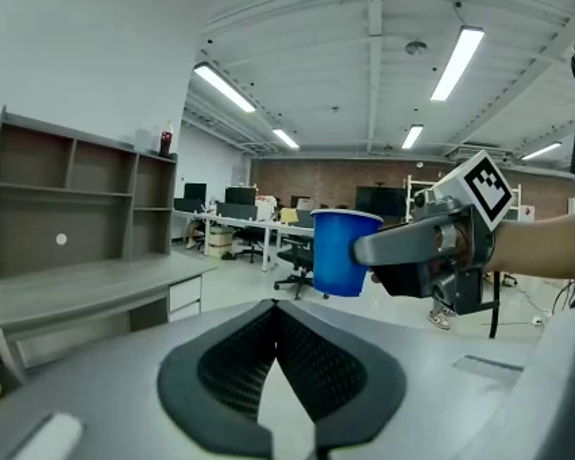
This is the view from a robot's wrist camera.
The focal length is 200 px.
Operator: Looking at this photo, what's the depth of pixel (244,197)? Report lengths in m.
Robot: 3.26
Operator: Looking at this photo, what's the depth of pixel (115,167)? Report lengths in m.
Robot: 0.80
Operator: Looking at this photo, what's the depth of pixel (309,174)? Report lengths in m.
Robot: 5.02
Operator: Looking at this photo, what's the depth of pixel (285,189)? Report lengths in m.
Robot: 5.14
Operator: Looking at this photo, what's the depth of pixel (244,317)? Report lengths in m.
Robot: 0.09
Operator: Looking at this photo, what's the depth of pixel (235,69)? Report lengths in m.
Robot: 2.26
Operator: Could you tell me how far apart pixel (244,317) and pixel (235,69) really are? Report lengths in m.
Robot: 3.22
